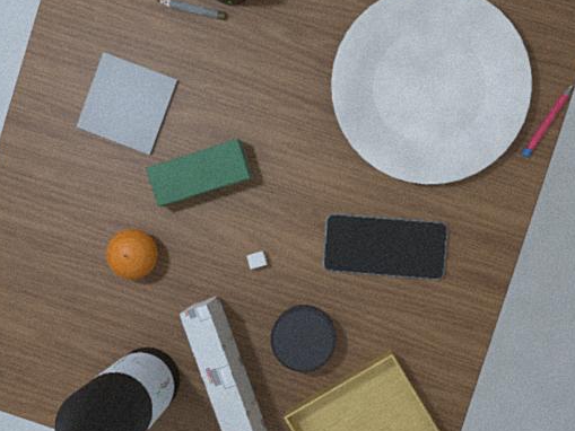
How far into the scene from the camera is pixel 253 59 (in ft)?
3.522

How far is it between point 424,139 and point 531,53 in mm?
177

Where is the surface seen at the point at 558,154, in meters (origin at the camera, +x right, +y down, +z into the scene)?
(0.626, -0.142, 1.859)

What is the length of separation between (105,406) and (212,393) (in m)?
0.184

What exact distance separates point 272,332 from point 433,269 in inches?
8.87

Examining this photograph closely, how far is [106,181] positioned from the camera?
42.97 inches

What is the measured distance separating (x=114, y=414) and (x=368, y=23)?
0.574 meters

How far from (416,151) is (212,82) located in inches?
11.20

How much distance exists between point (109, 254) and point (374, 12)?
46.2 cm

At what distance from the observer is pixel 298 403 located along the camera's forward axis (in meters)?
1.078

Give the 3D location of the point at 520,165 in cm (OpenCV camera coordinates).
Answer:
(30.4, -6.6, 105.2)

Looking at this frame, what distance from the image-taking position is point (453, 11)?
104.1 cm

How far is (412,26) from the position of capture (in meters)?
1.051

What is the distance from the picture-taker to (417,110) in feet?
3.464

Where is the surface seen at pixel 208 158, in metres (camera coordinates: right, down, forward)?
(-0.102, -0.073, 1.041)

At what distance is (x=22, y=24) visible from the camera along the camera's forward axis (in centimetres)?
194.1

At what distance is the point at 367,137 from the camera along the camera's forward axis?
3.446ft

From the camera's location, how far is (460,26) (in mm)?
1045
